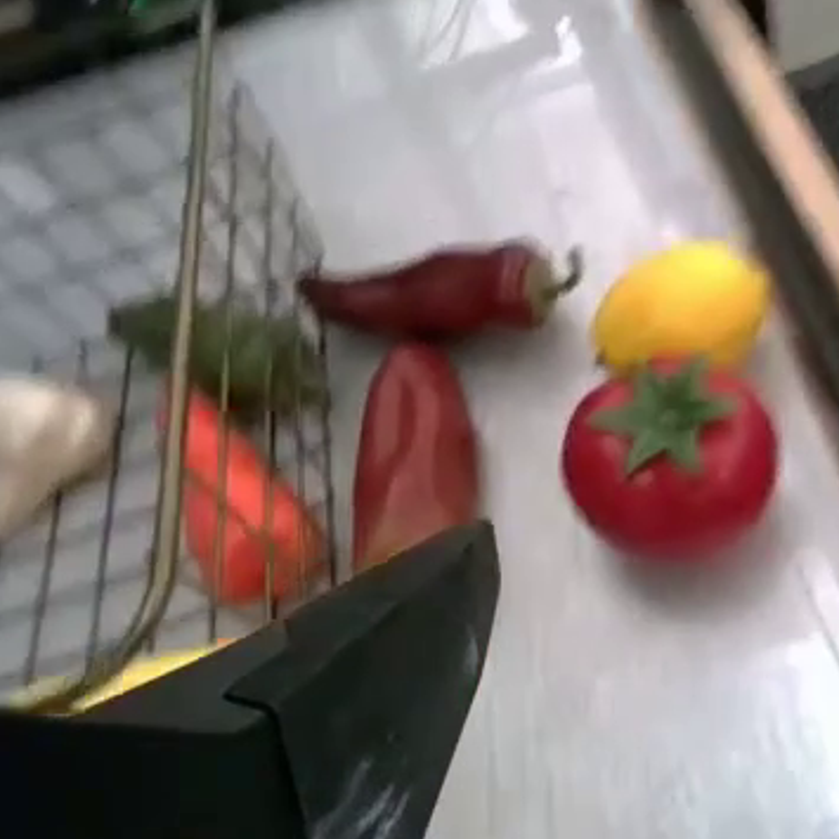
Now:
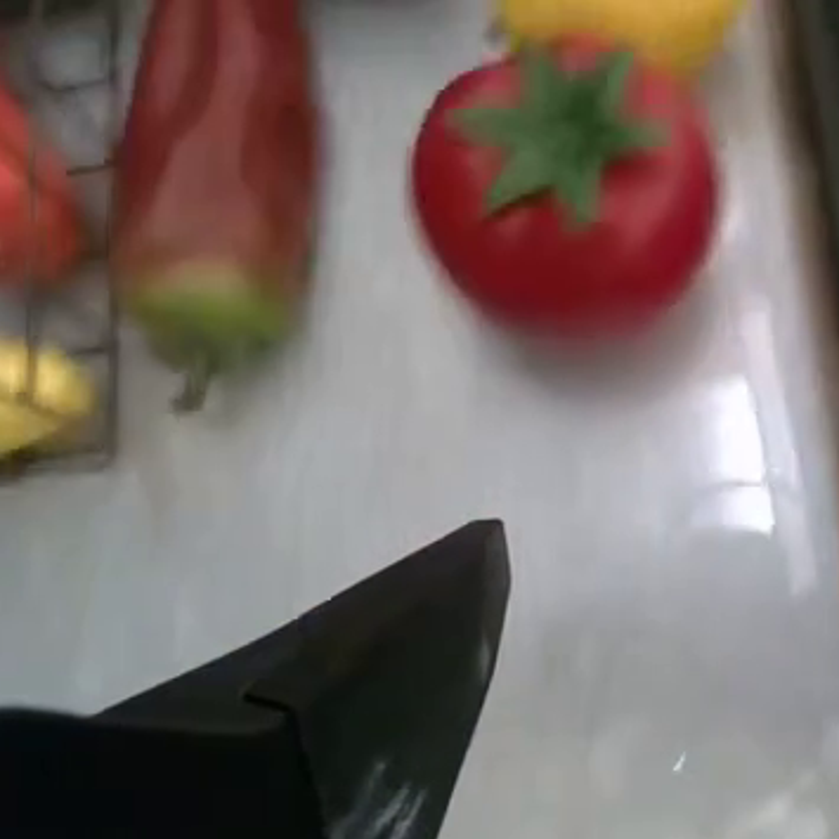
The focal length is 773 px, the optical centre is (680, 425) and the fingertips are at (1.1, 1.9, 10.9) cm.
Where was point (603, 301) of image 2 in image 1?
[709, 524]
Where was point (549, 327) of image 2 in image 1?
[673, 550]
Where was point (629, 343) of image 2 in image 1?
[728, 560]
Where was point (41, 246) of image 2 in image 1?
[298, 563]
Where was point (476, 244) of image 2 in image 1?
[618, 500]
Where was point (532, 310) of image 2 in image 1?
[661, 539]
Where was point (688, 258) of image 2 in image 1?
[764, 482]
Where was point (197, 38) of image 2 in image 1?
[400, 410]
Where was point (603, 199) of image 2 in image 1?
[701, 452]
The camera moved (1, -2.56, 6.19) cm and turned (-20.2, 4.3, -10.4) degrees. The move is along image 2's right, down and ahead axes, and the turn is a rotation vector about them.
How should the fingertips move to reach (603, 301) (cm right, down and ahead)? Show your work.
Same point in image 1: (709, 524)
Lens distortion: small
Corrected for the turn = (709, 524) rotated by (20.2, -4.3, 10.4) degrees = (657, 248)
Disparity in x = 657 - 603 = 54 px
Pixels from centre = 657 - 680 = -23 px
Depth = (focal length * move right - pixels from centre * move ahead) / disparity = (773 * 1 - (-23) * 6.19) / 54 = (773 - (-142.37)) / 54 = 915.37 / 54 = 17.0 cm
Right of the camera = (x - centre x) * depth / focal length = (603 - 680) * 17.0 / 773 = -1.7 cm
Down from the camera = (y - centre y) * depth / focal length = (301 - 425) * 17.0 / 773 = -2.7 cm
From the fingertips = (right, down, depth) - fingertips = (-1.7, -2.7, 17.0) - (1.1, 1.9, 10.9) = (-2.8, -4.6, 6.1) cm
Between the fingers? no
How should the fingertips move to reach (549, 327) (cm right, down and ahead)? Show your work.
Same point in image 1: (673, 550)
Lens distortion: small
Corrected for the turn = (673, 550) rotated by (20.2, -4.3, 10.4) degrees = (617, 267)
Disparity in x = 617 - 549 = 68 px
Pixels from centre = 617 - 680 = -63 px
Depth = (focal length * move right - pixels from centre * move ahead) / disparity = (773 * 1 - (-63) * 6.19) / 68 = (773 - (-389.97)) / 68 = 1162.97 / 68 = 17.1 cm
Right of the camera = (x - centre x) * depth / focal length = (549 - 680) * 17.1 / 773 = -2.9 cm
Down from the camera = (y - centre y) * depth / focal length = (327 - 425) * 17.1 / 773 = -2.2 cm
From the fingertips = (right, down, depth) - fingertips = (-2.9, -2.2, 17.1) - (1.1, 1.9, 10.9) = (-4.0, -4.1, 6.2) cm
Between the fingers? no
